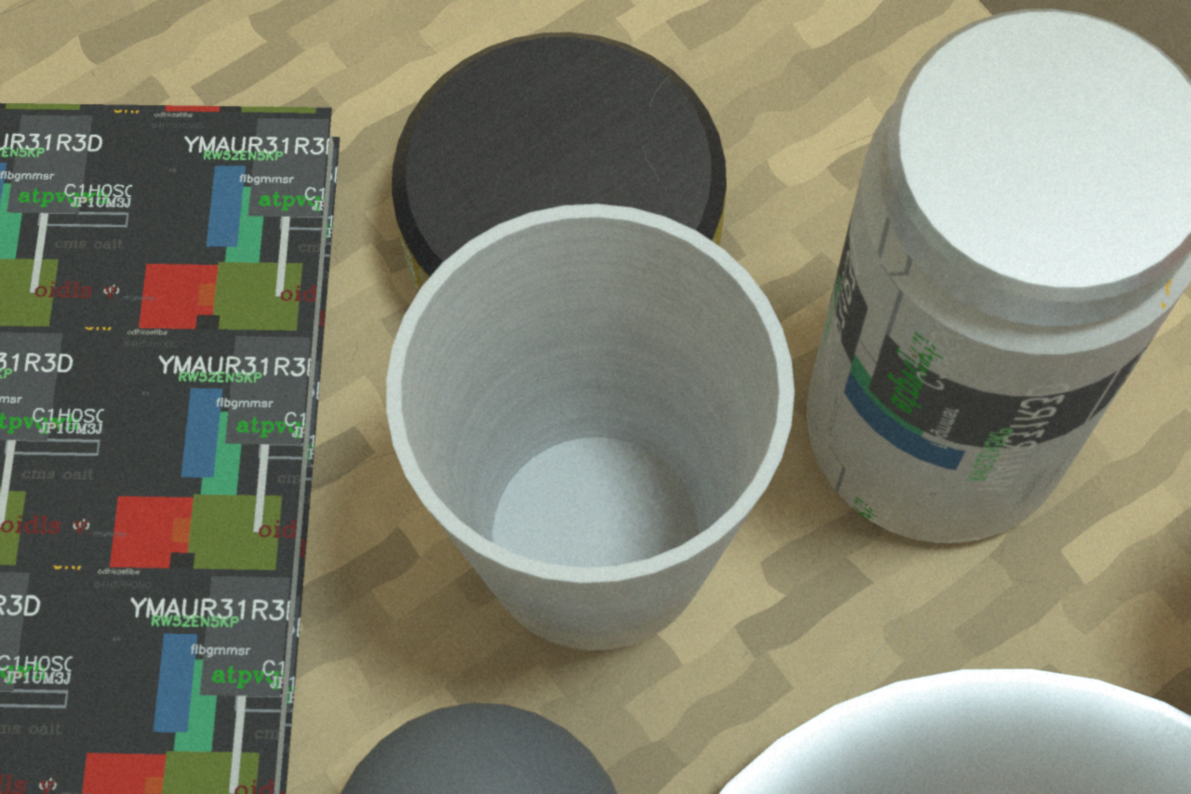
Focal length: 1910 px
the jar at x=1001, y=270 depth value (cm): 34.5
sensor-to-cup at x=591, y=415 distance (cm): 47.5
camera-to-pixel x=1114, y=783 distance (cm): 44.3
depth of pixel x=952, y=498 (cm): 44.1
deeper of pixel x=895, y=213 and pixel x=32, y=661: pixel x=32, y=661
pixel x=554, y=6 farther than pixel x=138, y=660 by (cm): 8.6
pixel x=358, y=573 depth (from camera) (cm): 47.7
